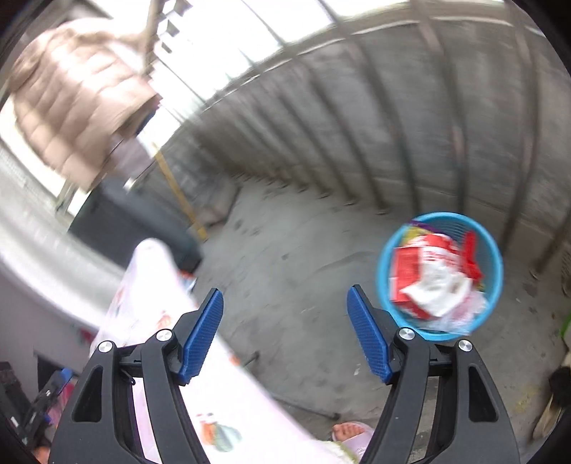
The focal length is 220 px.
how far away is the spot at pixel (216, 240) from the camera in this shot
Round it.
Maybe 129 cm.
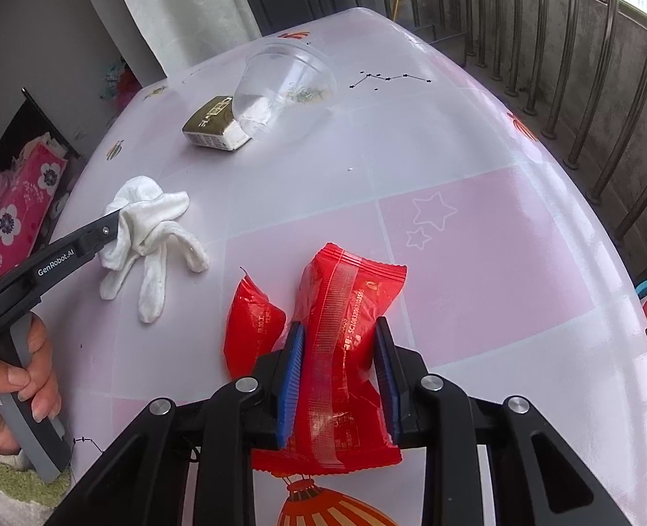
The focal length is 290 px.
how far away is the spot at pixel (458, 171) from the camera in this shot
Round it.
Maybe 15 cm.
